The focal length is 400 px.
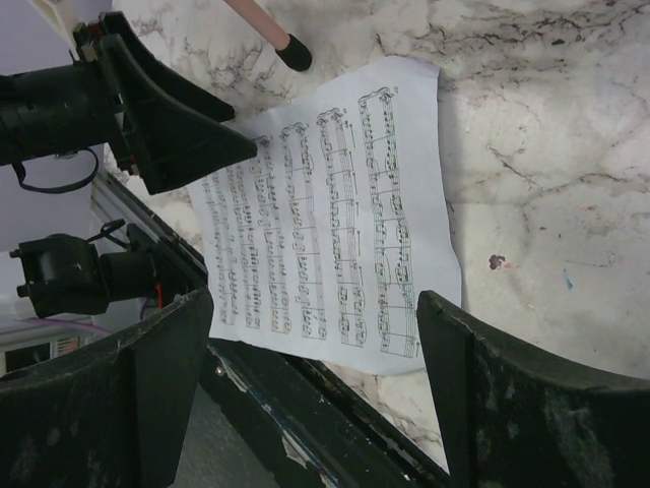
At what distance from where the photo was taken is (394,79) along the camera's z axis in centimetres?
25.4

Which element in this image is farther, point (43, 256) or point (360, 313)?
point (43, 256)

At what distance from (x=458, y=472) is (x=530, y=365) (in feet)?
0.144

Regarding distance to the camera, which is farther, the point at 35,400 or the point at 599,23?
the point at 599,23

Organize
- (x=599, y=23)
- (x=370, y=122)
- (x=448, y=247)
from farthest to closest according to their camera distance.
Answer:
(x=370, y=122), (x=448, y=247), (x=599, y=23)

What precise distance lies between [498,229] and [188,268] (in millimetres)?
371

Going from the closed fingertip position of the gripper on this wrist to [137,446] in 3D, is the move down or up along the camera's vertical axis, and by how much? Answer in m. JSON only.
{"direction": "down", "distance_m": 0.027}

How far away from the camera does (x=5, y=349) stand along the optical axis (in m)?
0.706

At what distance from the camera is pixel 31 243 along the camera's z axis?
17.02 inches

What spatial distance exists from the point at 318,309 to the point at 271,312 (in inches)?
2.45

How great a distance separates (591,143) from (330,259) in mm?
184

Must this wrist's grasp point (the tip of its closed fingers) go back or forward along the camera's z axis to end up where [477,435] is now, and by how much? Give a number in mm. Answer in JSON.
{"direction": "back", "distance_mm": 61}

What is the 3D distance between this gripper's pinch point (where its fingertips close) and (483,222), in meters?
0.125

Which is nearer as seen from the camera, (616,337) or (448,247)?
(616,337)

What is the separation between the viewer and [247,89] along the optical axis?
0.369 m

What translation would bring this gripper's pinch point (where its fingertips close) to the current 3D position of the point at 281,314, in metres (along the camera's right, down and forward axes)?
(-0.036, 0.041, 0.209)

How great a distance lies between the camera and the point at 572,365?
0.078 m

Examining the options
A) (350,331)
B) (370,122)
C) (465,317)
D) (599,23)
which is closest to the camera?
(465,317)

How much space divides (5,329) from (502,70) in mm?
860

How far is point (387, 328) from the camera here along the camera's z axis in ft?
0.908

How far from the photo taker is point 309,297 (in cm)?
33.2

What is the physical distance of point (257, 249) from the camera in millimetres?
378

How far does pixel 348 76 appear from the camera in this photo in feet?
0.926

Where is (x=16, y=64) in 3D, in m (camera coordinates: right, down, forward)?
(-0.451, -0.264, 0.570)

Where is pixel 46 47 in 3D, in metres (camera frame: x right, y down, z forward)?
(-0.418, -0.296, 0.583)

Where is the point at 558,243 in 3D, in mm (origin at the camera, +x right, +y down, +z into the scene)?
(116, -2, 199)

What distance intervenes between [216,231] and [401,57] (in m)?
0.258
